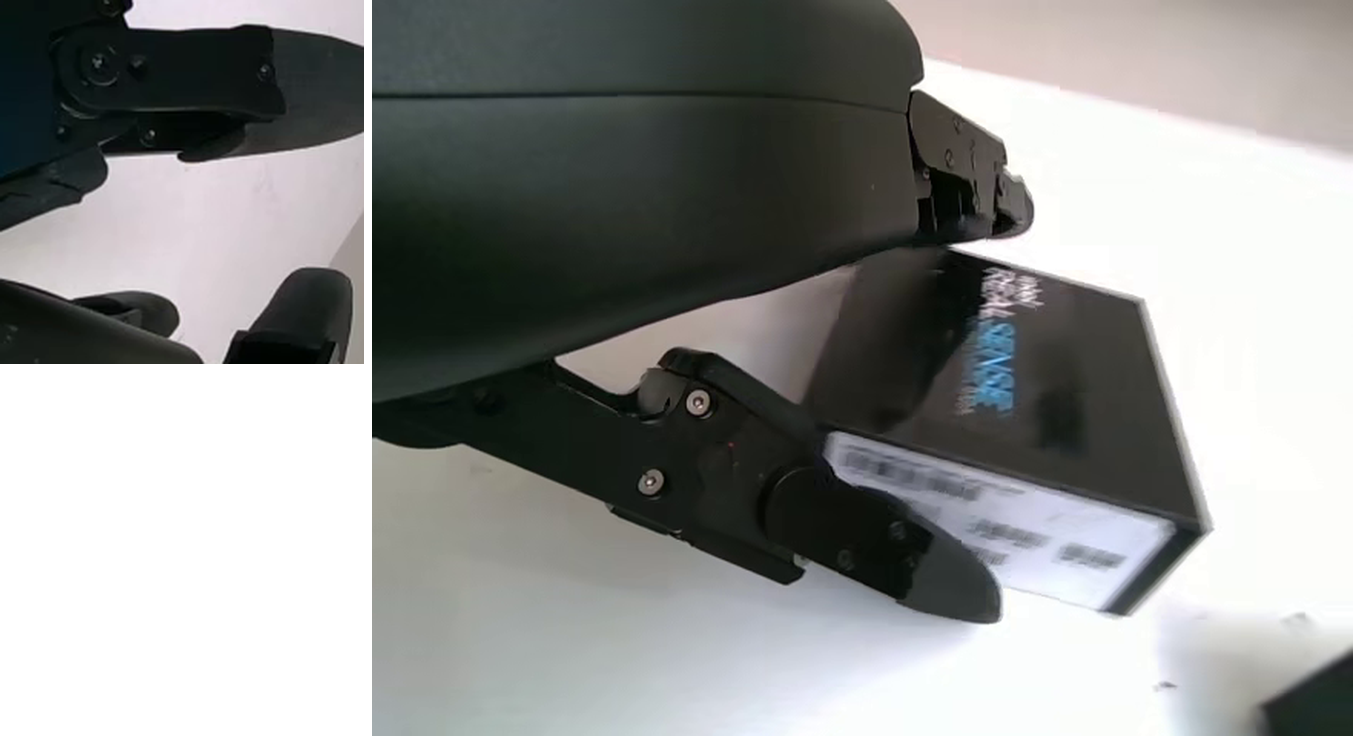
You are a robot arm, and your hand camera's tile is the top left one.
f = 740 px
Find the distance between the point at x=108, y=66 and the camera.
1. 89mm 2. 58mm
1.
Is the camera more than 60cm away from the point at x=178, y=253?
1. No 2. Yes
1.
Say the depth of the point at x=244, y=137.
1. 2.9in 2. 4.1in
2.
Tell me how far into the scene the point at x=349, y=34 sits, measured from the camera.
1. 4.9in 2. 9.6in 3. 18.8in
3.
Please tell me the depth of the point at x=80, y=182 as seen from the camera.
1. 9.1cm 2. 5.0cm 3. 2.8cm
1.
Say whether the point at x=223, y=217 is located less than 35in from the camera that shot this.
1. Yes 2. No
1.
